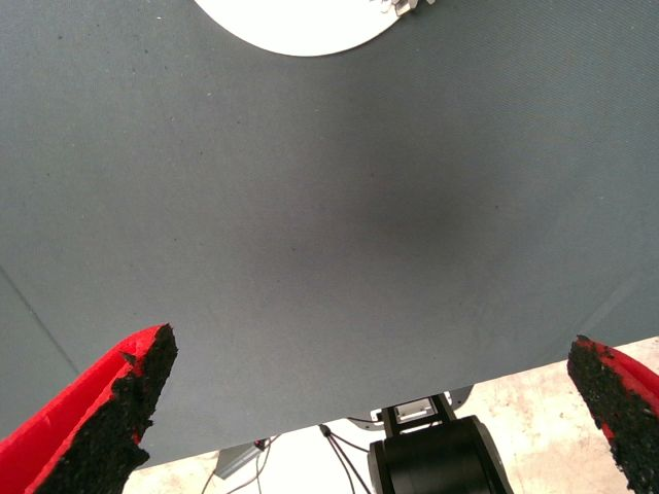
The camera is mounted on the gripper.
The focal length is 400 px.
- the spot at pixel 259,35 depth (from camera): 20.3cm.
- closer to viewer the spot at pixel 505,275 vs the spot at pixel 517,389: The spot at pixel 505,275.
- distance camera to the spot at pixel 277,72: 21.2cm.
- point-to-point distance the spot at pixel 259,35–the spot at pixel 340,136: 6.6cm.
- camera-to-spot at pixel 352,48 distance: 21.0cm.
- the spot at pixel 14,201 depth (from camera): 22.9cm.
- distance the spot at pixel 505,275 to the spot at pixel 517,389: 145.4cm.
